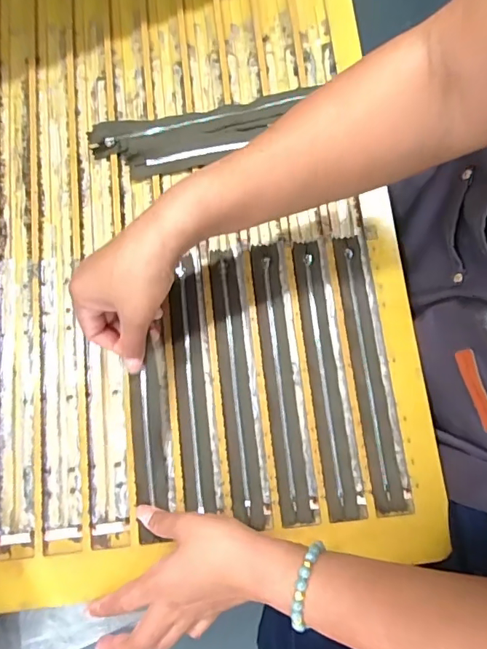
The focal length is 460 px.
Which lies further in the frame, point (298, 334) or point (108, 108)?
point (108, 108)

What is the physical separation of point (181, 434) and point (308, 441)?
0.115 metres

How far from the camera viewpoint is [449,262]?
0.420m

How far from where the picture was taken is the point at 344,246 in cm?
45.9

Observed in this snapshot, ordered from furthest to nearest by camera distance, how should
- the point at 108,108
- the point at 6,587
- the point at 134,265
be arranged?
the point at 108,108
the point at 6,587
the point at 134,265

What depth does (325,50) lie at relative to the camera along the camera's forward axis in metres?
0.508

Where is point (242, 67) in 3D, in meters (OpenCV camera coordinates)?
(-0.001, -0.281, 0.506)

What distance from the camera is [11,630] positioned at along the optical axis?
39.6 cm

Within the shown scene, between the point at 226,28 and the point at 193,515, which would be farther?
the point at 226,28

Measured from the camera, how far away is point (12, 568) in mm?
390

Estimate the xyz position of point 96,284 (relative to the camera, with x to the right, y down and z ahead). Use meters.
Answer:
(-0.110, -0.030, 0.345)

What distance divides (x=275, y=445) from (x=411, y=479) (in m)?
0.123

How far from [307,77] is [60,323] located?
14.41 inches

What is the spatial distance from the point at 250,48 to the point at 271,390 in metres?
0.372

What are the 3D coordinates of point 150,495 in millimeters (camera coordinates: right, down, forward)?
(-82, 150, 404)

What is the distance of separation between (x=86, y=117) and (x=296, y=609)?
49.2 cm

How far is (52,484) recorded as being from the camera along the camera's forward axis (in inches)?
16.05

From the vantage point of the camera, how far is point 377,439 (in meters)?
0.422

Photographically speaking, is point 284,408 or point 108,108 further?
point 108,108

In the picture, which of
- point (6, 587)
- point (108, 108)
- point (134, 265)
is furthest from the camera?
point (108, 108)

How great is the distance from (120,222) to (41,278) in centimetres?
9.4

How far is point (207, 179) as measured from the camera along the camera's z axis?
319mm

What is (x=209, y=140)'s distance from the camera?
47.2cm
